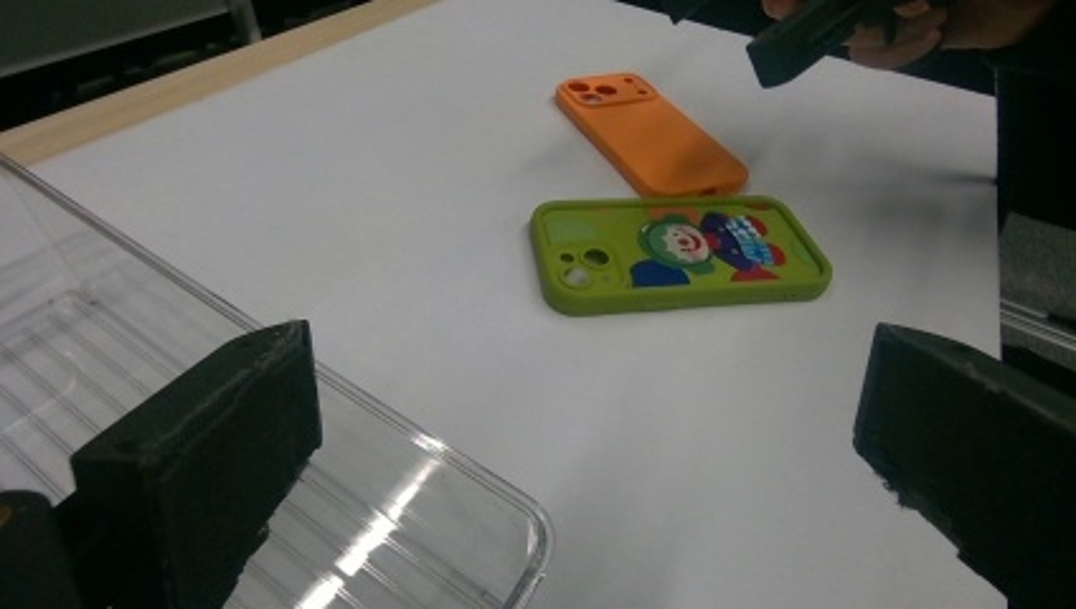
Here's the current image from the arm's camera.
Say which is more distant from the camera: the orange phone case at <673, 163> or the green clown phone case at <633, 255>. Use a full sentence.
From the camera's viewpoint, the farther of the orange phone case at <673, 163> and the green clown phone case at <633, 255> is the orange phone case.
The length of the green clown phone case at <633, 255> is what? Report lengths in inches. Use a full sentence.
The overall length of the green clown phone case at <633, 255> works out to 6.0 in.
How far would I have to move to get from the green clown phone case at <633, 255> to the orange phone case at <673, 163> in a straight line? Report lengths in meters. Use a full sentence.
The orange phone case at <673, 163> lies at a distance from the green clown phone case at <633, 255> of about 0.099 m.
